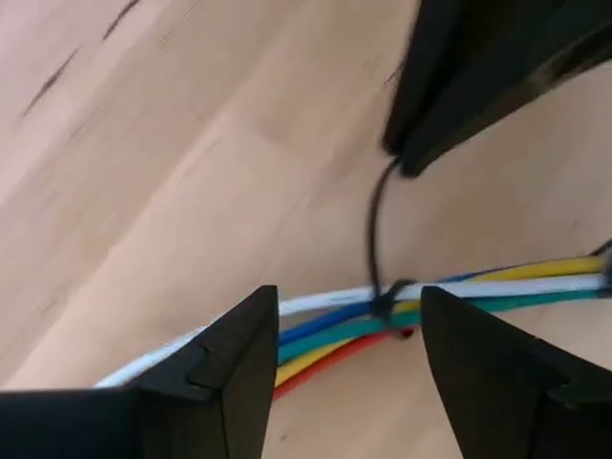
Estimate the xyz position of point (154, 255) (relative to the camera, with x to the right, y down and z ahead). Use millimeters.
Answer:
(-54, 9, 149)

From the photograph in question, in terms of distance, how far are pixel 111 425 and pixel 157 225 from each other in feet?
0.402

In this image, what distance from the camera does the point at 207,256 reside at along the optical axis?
0.149 metres

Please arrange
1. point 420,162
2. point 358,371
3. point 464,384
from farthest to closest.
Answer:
point 358,371, point 420,162, point 464,384

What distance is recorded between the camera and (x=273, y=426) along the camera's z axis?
0.144 metres

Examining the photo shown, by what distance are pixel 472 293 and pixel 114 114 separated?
0.141m

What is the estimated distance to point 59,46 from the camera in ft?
0.515

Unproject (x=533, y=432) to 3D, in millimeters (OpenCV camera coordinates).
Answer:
(33, 30, 59)

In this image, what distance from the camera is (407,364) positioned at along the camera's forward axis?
5.75 inches

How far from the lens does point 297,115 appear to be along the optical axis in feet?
0.507

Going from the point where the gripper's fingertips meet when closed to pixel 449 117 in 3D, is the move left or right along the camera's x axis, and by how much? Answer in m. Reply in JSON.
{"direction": "right", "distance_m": 0.020}

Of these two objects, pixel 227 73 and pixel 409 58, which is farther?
pixel 227 73

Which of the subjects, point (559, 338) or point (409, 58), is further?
point (559, 338)

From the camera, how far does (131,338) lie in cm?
14.7

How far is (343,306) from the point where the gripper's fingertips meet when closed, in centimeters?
3.5

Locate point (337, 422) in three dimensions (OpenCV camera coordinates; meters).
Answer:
(0.011, 0.068, 0.144)

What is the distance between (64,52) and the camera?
15.7cm

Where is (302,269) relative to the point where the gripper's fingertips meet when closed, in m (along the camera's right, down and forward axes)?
(-0.014, -0.006, 0.040)

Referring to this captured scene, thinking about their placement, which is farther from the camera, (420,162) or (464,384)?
(420,162)

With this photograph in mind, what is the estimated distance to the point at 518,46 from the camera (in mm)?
79

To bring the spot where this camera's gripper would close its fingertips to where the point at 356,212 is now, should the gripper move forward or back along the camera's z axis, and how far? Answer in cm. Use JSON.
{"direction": "forward", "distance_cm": 4.2}

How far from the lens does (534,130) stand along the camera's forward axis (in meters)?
0.154

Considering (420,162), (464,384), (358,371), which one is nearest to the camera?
(464,384)

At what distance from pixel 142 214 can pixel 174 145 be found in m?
0.028

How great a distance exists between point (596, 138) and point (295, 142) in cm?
11.5
